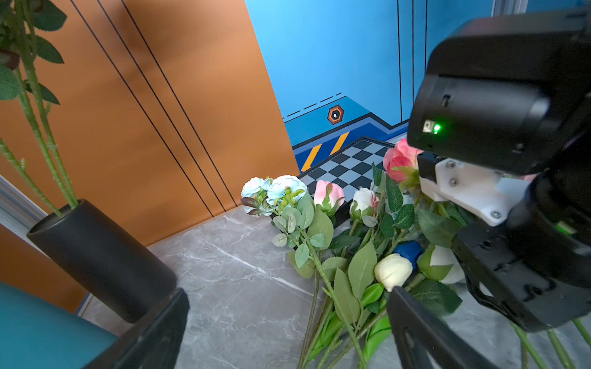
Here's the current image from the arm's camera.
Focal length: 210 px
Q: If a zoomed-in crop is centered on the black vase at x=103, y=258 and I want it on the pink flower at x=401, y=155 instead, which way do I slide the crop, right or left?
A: right
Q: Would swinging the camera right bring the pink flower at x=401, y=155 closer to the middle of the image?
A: yes
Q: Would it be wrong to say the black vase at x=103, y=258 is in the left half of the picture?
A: no
